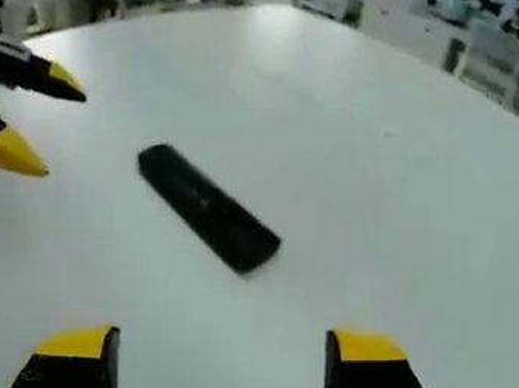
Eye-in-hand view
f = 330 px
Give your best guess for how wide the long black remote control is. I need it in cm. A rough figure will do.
approx. 4 cm
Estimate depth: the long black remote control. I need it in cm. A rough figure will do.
approx. 23 cm
